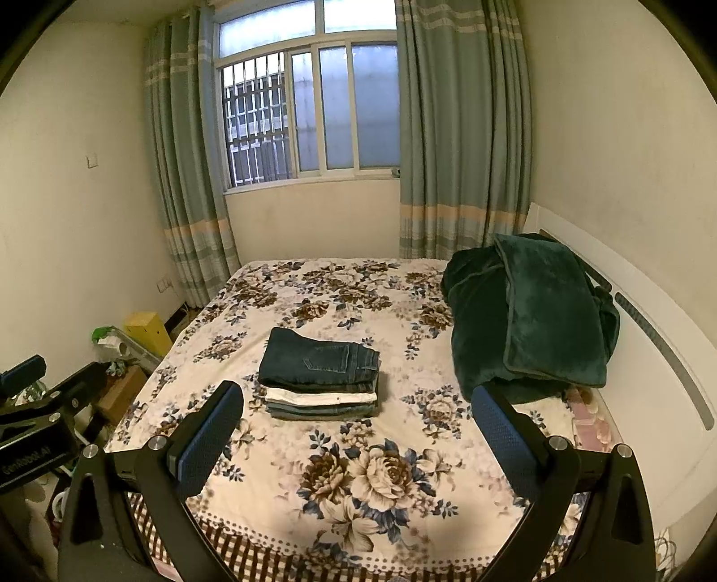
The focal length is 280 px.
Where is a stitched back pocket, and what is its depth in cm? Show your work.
Location: (327, 358)
Edge pixels: (307, 354), (348, 359)
Apparent size = √((348 - 307)² + (359 - 354)²) = 41 px
Physical size ≈ 11.5 cm
Distance from the camera = focal length · physical size / apparent size = 280 · 11.5 / 41 = 78.5 cm
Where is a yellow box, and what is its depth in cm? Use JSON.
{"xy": [143, 326], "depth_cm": 141.8}
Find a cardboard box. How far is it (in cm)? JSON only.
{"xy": [128, 383], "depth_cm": 116.9}
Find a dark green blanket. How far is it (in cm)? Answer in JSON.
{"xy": [533, 328], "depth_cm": 66.8}
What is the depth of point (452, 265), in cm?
113.3
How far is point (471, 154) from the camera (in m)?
1.40
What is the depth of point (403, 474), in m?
0.61
